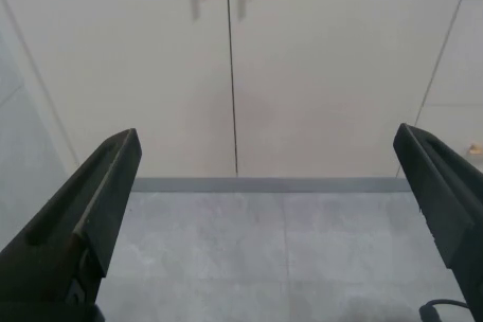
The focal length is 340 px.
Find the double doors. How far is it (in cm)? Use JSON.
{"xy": [331, 65], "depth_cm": 68.2}
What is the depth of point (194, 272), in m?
0.811
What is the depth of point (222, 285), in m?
0.785
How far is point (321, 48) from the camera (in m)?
0.659
